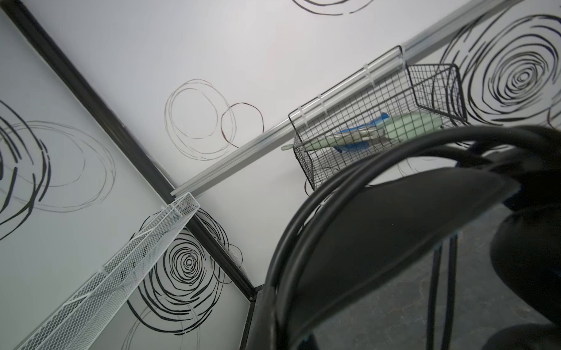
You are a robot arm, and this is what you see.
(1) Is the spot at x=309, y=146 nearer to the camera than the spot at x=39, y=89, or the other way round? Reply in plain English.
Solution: That would be the spot at x=309, y=146.
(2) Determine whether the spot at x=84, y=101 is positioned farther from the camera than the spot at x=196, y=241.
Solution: No.
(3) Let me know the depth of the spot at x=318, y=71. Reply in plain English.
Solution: 477 mm or so.
